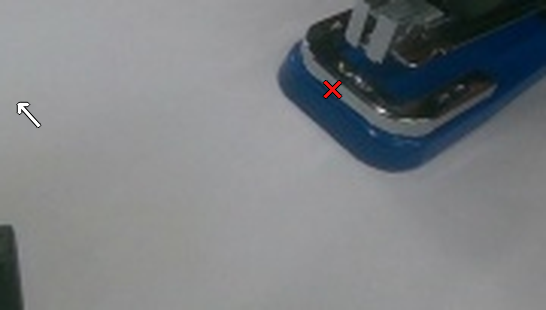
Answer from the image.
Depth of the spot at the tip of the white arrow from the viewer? ~19.5 centimetres.
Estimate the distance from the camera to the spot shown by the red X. ~20.8 centimetres.
